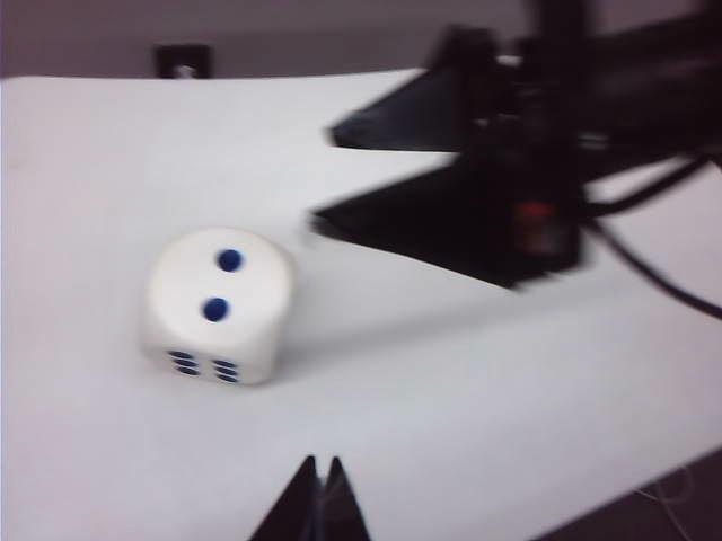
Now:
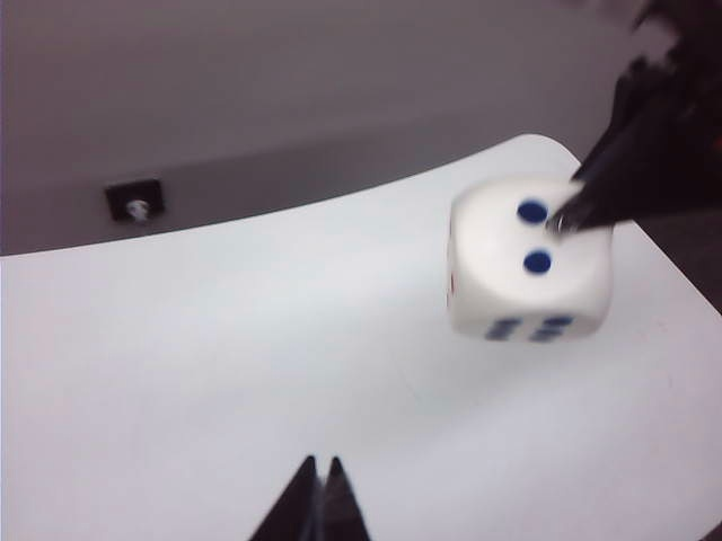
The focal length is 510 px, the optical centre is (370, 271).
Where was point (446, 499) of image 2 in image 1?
[464, 377]
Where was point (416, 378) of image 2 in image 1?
hidden
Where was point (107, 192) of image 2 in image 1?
[157, 51]
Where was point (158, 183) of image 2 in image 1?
[206, 49]
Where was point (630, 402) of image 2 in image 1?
[664, 322]
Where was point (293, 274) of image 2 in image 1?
hidden
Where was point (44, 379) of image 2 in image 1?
[85, 199]
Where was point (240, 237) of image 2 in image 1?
[290, 95]
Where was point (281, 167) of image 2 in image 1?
[334, 52]
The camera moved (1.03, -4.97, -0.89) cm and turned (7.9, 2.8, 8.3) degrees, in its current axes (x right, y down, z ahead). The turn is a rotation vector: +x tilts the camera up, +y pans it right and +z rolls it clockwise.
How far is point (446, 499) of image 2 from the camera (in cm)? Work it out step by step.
In image 1: (464, 377)
Lens distortion: small
With the camera's turn undone = (464, 377) rotated by (-7.9, -2.8, -8.3) degrees = (461, 438)
Parallax in y = 438 - 499 = -61 px
Pixels from centre = 438 - 271 = 167 px
Depth = (focal length × move down - pixels from centre × move ahead) / parallax = (510 × (-4.97) - 167 × (-0.89)) / (-61) = (-2534.7 - (-148.63)) / (-61) = -2386.07 / (-61) = 39.1 cm
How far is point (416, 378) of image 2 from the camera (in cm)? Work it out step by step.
In image 1: hidden, so can't triangulate
Depth by eye ≈ 45.3 cm
